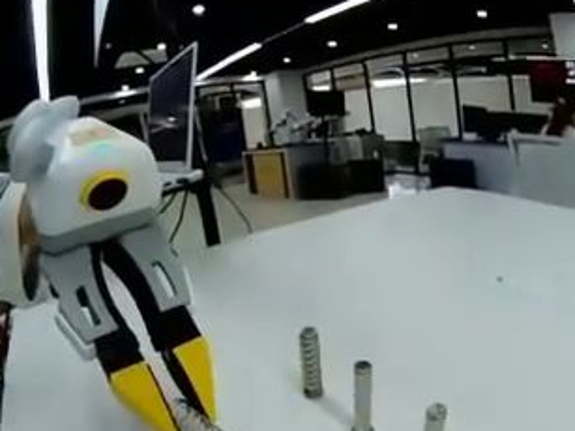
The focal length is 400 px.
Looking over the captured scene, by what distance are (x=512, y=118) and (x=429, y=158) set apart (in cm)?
136.5

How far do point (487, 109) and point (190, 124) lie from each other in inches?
218.67

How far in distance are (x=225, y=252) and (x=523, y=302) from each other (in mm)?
508

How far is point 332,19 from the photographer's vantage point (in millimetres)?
5310

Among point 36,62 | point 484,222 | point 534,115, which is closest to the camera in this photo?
point 484,222

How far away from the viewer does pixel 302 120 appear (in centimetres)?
596.5

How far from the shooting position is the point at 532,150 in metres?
1.094

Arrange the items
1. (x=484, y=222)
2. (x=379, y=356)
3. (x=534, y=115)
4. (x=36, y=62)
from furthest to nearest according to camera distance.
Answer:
(x=534, y=115) > (x=36, y=62) > (x=484, y=222) > (x=379, y=356)

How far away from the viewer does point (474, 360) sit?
12.24 inches

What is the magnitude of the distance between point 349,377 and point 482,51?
20.048 feet

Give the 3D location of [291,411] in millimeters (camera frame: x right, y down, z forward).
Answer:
(5, 146, 273)

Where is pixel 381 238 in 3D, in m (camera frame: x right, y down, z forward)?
(0.167, 0.037, 0.697)

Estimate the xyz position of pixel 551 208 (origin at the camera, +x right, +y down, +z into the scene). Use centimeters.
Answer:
(68.3, -6.1, 87.3)

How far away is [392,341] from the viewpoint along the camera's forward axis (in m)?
0.359

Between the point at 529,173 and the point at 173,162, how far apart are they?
103.9 cm

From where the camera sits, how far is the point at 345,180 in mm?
5420

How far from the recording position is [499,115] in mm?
4775

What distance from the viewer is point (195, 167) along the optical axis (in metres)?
0.715

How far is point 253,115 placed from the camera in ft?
20.855

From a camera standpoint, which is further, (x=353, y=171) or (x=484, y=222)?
(x=353, y=171)

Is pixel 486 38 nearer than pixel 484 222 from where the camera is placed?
No

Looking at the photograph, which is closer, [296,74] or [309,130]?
[309,130]

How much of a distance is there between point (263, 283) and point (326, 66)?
6271 mm
